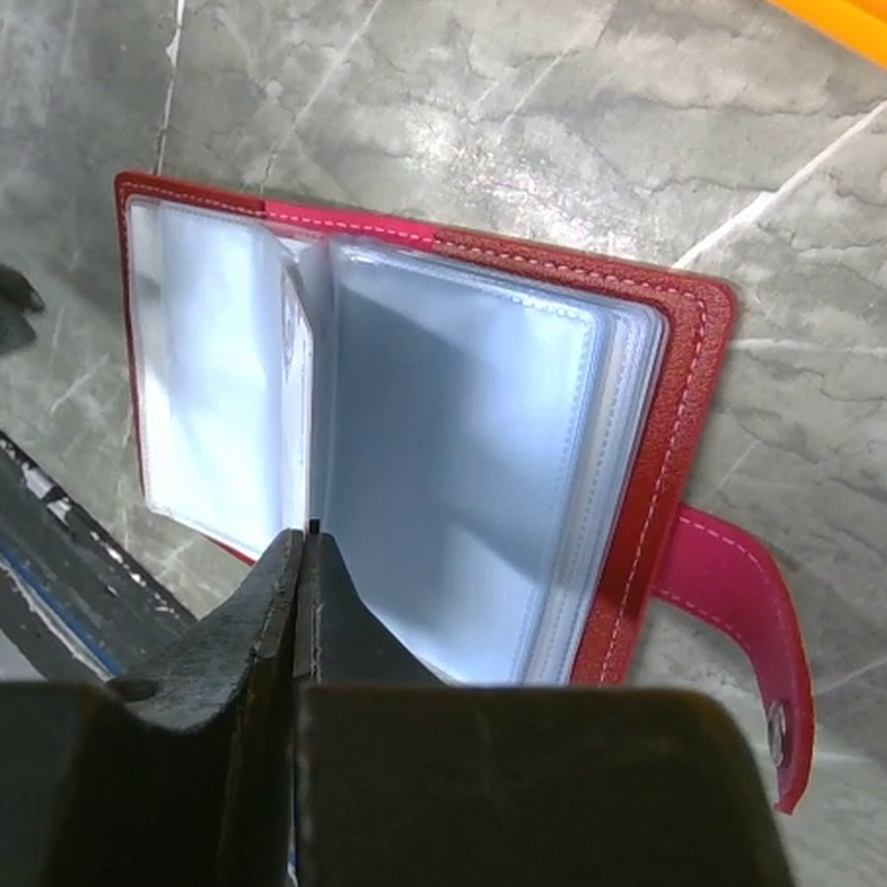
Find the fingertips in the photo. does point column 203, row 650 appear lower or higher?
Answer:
lower
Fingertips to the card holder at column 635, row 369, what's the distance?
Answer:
69 millimeters
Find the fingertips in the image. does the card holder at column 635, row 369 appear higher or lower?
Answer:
higher
